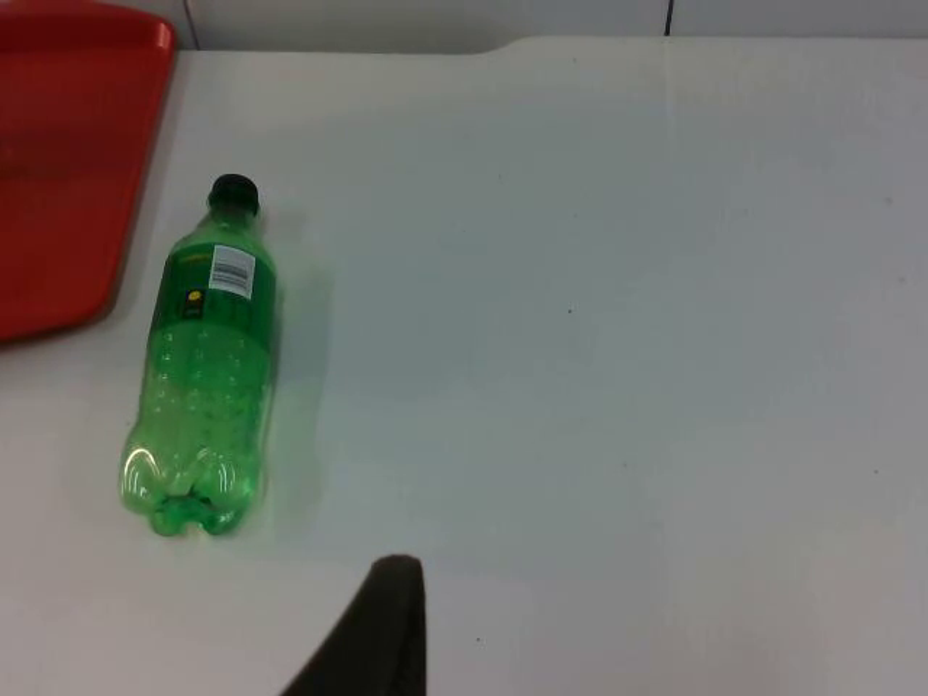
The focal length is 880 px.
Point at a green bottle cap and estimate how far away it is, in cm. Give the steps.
Pixel: (237, 189)
Edge pixels: (212, 188), (256, 196)
Span in pixels = √((256 - 212)² + (196 - 188)²) = 45 px
Actual span ≈ 2.7 cm
Depth = focal length × actual span / span in pixels = 880 × 2.7 / 45 = 52.8 cm
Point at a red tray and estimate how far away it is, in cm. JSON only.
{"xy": [84, 65], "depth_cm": 72.4}
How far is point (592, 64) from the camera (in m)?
0.702
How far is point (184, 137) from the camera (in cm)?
66.1
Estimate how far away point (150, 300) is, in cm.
55.3
